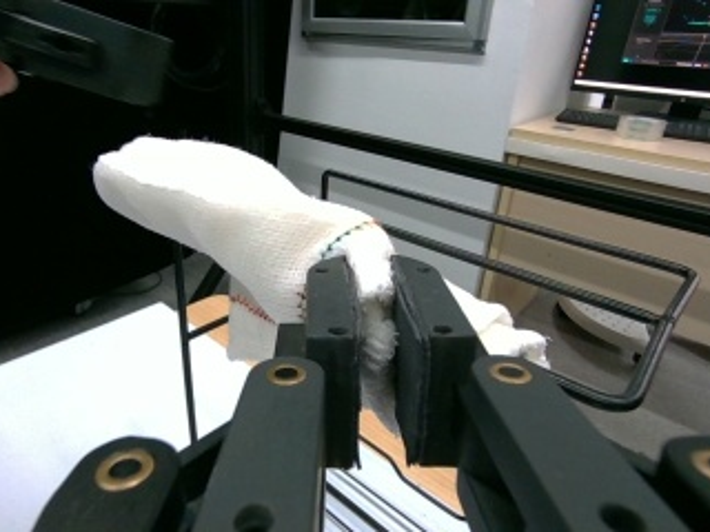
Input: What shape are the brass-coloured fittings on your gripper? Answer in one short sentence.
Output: They are round rings.
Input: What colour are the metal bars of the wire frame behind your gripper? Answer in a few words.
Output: They are black.
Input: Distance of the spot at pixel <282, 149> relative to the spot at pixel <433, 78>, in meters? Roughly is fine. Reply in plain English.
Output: My estimate is 0.7 m.
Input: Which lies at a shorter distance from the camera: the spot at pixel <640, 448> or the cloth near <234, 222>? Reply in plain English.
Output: It's the cloth near <234, 222>.
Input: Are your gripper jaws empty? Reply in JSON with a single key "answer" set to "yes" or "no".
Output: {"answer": "no"}
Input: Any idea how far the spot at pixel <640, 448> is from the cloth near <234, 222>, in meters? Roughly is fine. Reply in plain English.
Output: Estimated: 1.5 m.
